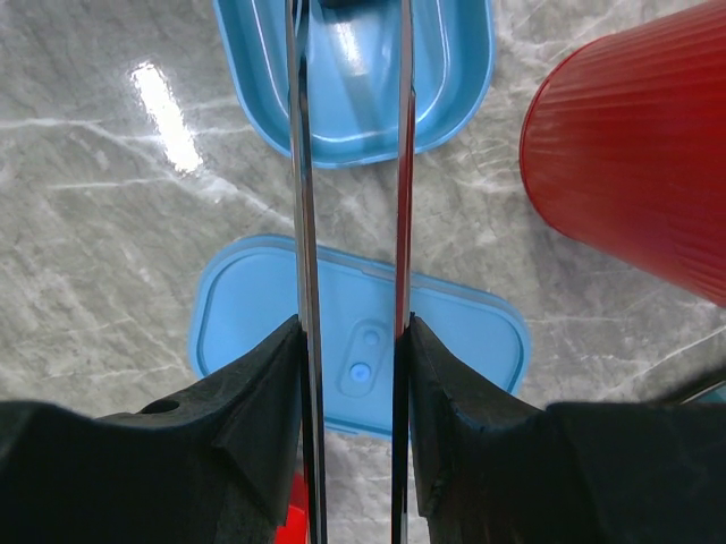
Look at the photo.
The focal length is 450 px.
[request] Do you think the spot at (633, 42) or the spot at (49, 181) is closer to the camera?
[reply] Looking at the spot at (633, 42) and the spot at (49, 181), what sits nearer the lens is the spot at (633, 42).
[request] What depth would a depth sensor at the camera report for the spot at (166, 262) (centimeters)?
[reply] Measured from the camera, the spot at (166, 262) is 23.2cm away.
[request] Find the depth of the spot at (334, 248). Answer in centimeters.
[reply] The spot at (334, 248) lies at roughly 23.7cm from the camera.
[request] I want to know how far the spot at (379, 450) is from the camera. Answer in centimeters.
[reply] The spot at (379, 450) sits 27.6cm from the camera.
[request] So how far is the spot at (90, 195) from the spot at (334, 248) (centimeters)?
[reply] Taking depth into account, the spot at (90, 195) and the spot at (334, 248) are 12.4cm apart.
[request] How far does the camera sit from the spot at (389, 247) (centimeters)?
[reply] The photo places the spot at (389, 247) at a depth of 23.8cm.
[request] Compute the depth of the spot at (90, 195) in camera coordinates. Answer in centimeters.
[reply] The distance between the lens and the spot at (90, 195) is 21.9cm.
